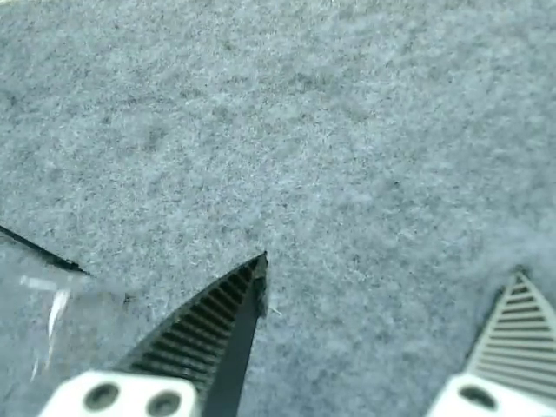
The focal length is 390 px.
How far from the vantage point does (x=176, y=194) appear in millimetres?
170

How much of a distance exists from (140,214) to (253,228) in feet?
0.178

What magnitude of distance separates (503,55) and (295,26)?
85mm

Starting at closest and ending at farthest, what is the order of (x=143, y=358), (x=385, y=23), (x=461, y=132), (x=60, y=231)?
(x=143, y=358)
(x=461, y=132)
(x=385, y=23)
(x=60, y=231)

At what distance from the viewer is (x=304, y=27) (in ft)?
0.569

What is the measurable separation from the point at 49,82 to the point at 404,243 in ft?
0.664

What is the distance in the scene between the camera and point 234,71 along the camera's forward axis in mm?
179

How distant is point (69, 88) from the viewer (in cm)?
20.8

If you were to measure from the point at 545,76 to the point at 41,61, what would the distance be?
244mm

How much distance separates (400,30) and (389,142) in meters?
0.049

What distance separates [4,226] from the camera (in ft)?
0.642

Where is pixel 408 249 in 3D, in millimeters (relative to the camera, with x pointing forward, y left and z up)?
(136, -45, -14)

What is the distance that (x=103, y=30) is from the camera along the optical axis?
212mm

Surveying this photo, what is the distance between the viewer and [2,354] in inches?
6.92

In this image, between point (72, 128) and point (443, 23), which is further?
point (72, 128)

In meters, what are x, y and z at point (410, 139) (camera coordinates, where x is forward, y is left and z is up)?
(0.146, -0.049, 0.025)

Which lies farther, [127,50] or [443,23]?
[127,50]

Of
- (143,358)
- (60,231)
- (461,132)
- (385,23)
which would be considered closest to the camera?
(143,358)

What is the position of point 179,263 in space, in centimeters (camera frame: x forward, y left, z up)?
(16.1, 4.0, -2.3)

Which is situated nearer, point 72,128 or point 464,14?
point 464,14

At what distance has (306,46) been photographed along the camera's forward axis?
17.1cm

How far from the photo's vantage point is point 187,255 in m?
0.161
